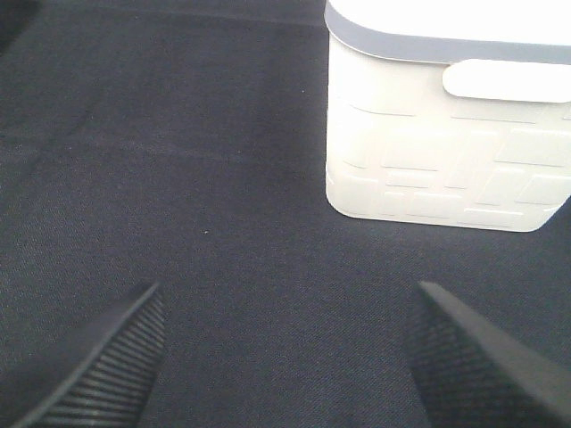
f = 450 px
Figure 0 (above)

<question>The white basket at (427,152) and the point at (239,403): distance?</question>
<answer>The Euclidean distance from the white basket at (427,152) to the point at (239,403) measures 0.227m.</answer>
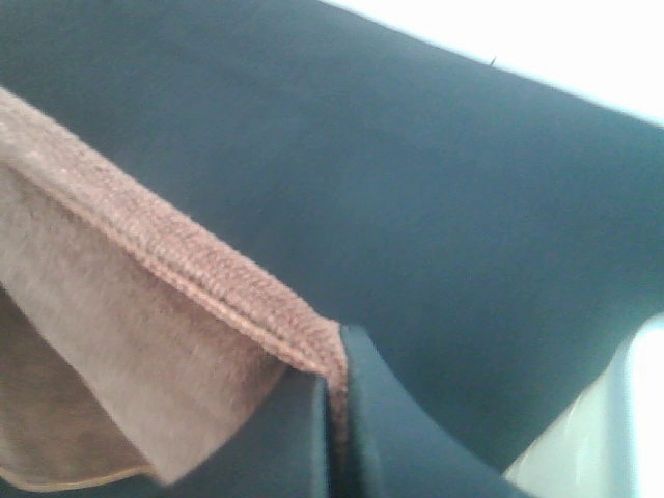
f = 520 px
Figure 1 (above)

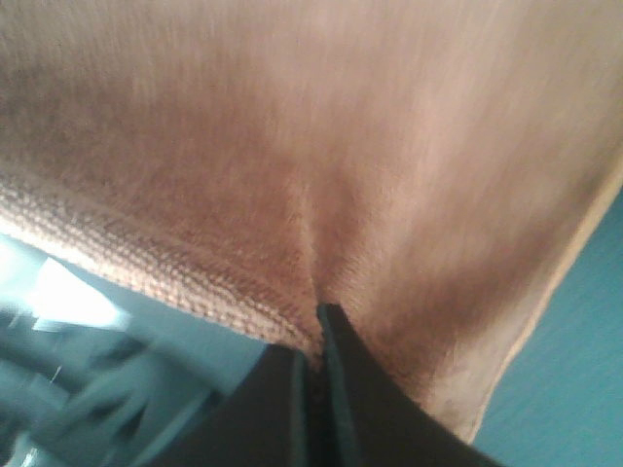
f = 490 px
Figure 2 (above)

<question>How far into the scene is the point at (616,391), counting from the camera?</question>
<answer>Measured from the camera, the point at (616,391) is 0.219m away.</answer>
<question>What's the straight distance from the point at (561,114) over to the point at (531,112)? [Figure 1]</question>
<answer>The direct distance between the point at (561,114) and the point at (531,112) works out to 0.028m.</answer>
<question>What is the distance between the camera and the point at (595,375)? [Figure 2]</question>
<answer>Along the camera's viewing axis, the point at (595,375) is 0.219m out.</answer>
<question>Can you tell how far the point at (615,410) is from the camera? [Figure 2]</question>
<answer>From the lens, the point at (615,410) is about 0.223m away.</answer>
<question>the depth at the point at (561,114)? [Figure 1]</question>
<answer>In camera coordinates, the point at (561,114) has a depth of 0.513m.</answer>
